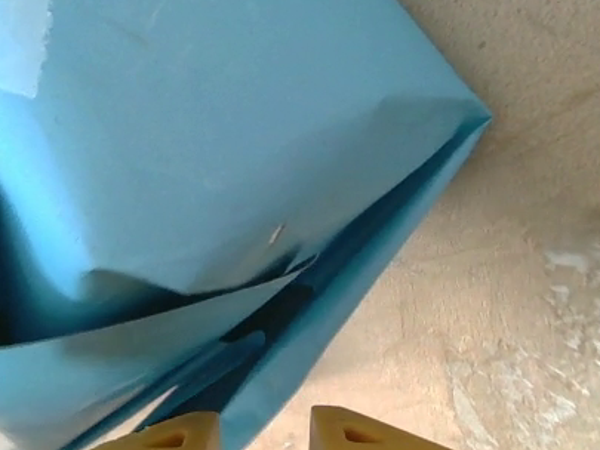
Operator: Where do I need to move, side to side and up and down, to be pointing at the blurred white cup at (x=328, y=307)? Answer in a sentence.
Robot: I'd need a view that shows the blurred white cup, and this one doesn't.
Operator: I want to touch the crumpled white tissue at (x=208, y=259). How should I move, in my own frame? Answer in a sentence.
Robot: I can't answer that: there isn't a crumpled white tissue in the photo.
